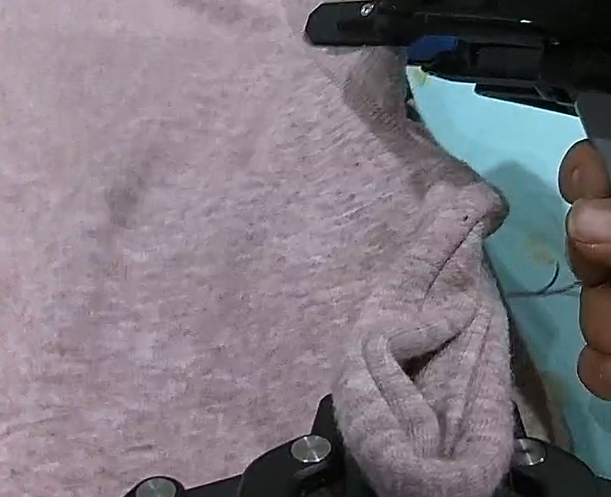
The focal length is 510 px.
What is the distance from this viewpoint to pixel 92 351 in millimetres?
134

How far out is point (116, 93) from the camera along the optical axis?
0.179 meters

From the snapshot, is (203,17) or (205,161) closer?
(205,161)

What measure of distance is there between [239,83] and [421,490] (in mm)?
161

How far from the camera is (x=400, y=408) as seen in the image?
3.17 inches

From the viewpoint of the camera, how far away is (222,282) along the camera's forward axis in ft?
0.475

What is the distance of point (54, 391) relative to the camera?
127 mm

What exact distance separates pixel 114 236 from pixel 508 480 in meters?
0.127

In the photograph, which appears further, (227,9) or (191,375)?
(227,9)

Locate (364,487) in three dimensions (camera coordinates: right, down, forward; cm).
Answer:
(0.8, 3.9, 7.6)

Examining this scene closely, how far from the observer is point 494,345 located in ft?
0.318

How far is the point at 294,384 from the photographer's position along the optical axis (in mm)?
134

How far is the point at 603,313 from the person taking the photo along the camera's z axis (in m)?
0.120

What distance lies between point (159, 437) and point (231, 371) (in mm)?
28

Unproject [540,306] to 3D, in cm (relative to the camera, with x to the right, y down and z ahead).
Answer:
(10.1, 2.6, 20.4)

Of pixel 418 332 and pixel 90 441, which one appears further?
pixel 90 441

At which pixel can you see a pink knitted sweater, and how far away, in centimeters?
[114, 227], 15.3 centimeters
